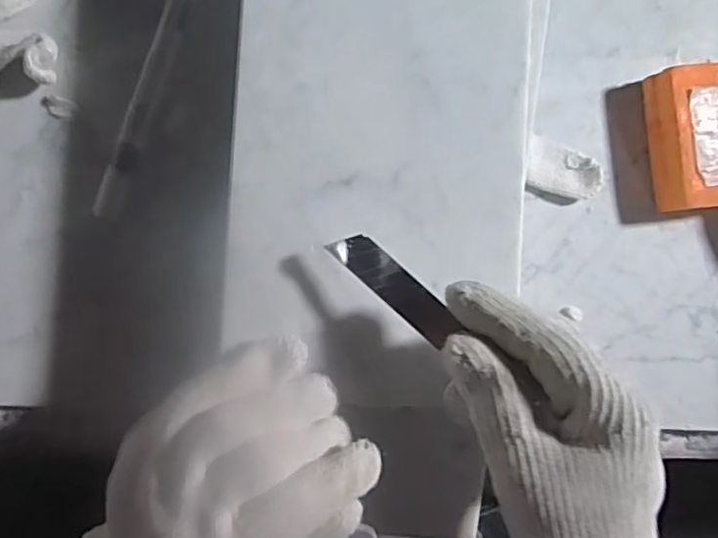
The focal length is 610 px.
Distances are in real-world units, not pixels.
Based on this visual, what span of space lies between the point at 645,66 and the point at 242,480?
1.234 ft

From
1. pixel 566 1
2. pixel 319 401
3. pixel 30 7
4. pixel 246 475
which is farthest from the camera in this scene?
pixel 566 1

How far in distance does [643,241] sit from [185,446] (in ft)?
1.08

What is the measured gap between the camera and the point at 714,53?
434mm

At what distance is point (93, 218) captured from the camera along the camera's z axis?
13.39 inches

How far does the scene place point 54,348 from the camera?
13.46 inches

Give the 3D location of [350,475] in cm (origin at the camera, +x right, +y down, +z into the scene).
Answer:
(-0.5, 8.5, 25.6)

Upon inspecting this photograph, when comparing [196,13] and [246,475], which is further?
[196,13]

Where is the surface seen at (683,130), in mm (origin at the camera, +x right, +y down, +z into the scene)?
(205, -90, 398)

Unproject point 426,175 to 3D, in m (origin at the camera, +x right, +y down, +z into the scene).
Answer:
(0.032, -0.047, 0.303)

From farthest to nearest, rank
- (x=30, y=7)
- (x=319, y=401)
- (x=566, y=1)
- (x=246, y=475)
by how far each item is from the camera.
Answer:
(x=566, y=1)
(x=30, y=7)
(x=319, y=401)
(x=246, y=475)

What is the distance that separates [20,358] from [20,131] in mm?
132

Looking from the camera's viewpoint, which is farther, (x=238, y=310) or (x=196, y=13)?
(x=196, y=13)

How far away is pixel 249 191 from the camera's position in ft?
0.94

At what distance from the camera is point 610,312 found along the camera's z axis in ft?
1.38

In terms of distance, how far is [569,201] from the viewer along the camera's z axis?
1.348ft

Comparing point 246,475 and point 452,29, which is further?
point 452,29

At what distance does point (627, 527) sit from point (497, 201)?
153 mm

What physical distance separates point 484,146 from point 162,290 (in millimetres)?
200

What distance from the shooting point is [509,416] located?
0.829 ft

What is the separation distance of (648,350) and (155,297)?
1.073 ft

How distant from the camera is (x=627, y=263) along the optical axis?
0.42m

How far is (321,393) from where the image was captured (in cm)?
28.4
